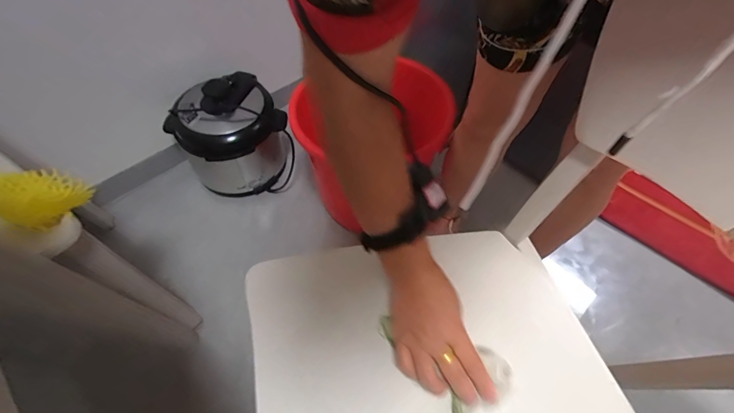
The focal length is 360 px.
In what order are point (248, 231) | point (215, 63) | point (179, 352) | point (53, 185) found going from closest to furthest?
1. point (53, 185)
2. point (179, 352)
3. point (215, 63)
4. point (248, 231)

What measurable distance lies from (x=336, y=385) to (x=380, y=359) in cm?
5.8

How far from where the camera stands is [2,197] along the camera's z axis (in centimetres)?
45.4

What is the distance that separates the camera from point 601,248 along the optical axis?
0.98 meters

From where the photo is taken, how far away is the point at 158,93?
2.881 ft

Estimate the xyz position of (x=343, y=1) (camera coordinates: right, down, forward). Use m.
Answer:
(-0.014, -0.125, 0.220)

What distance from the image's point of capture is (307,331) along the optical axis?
42.5 centimetres

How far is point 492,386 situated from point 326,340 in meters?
0.19

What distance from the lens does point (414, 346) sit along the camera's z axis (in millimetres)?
380

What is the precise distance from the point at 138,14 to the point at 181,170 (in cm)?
53.9

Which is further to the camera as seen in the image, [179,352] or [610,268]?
[610,268]

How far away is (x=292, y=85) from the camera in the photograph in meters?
1.22

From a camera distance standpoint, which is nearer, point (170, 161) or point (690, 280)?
point (690, 280)

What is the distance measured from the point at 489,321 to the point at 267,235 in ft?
2.27

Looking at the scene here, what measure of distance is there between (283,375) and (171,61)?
0.74m

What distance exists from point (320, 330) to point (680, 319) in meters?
0.89

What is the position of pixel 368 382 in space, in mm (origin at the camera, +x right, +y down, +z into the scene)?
(2, 200, 409)

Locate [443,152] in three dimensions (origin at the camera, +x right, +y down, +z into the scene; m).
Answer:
(0.169, -0.120, 0.793)

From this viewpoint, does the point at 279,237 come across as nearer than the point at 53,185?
No

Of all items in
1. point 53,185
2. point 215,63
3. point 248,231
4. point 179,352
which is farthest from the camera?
point 248,231

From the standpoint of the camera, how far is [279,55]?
3.537 feet

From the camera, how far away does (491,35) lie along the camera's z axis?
1.777 feet

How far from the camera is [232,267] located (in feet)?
3.13
